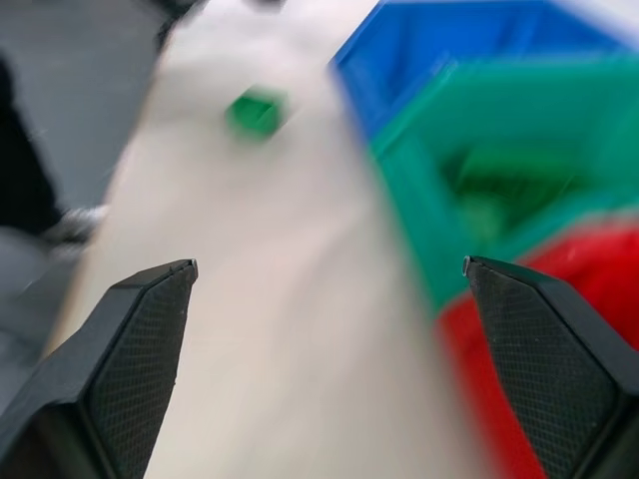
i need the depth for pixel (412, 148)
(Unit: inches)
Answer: Estimated at 8.2 inches.
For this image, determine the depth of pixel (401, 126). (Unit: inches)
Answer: Its depth is about 8.4 inches.
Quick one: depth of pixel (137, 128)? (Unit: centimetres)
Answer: 31.0 centimetres.
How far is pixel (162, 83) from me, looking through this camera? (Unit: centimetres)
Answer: Close to 35.8 centimetres.
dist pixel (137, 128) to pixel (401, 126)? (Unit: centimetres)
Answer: About 21.1 centimetres, straight-line.
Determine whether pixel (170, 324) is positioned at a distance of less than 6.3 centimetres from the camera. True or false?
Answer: false
